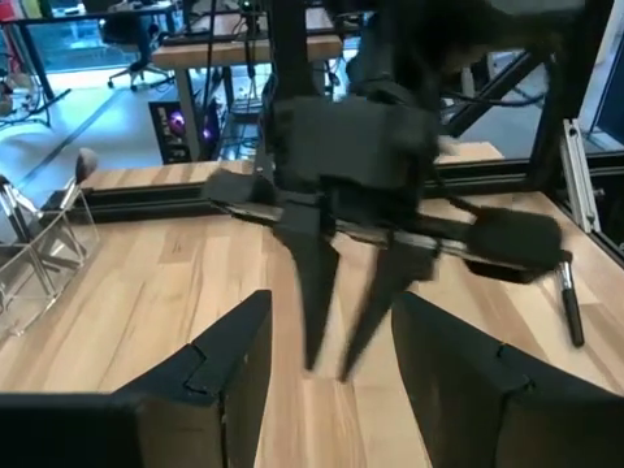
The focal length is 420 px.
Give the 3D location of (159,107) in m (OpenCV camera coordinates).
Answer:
(-0.845, -0.701, 2.297)

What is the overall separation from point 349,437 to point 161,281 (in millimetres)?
287

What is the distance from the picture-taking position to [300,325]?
43.0cm

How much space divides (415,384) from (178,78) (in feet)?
6.05

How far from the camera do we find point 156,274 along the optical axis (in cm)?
50.7

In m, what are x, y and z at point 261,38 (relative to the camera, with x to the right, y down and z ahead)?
(-0.203, -0.790, 1.693)

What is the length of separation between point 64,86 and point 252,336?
474.0cm

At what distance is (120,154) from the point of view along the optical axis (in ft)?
9.39

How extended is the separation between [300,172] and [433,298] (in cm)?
31.8

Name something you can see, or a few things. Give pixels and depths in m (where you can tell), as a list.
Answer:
- clear holder (8, 267)
- wooden table (138, 325): 0.437 m

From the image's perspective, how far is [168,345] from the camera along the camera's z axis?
0.41 metres

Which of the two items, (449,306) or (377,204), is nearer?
(377,204)

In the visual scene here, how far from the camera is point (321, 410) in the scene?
13.77 inches

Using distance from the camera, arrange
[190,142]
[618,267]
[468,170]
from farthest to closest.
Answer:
1. [190,142]
2. [468,170]
3. [618,267]

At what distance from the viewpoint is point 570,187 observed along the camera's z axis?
0.56m

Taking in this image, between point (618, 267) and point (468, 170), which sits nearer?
point (618, 267)

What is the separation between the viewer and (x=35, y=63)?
11.897ft

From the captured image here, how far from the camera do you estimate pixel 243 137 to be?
8.550 feet
